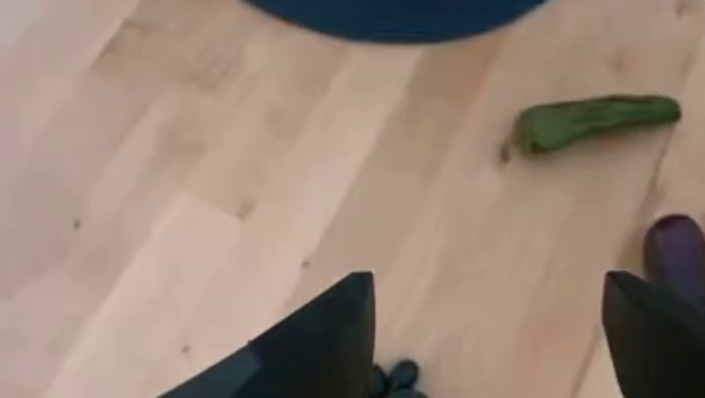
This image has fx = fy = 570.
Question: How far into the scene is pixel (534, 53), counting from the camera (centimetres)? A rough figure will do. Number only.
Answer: 41

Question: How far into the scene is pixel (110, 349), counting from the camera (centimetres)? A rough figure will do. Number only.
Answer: 35

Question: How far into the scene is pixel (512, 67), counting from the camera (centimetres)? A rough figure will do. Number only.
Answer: 40

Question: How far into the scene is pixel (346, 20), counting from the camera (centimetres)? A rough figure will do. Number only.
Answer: 40

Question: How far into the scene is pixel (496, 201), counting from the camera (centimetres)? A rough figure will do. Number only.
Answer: 37

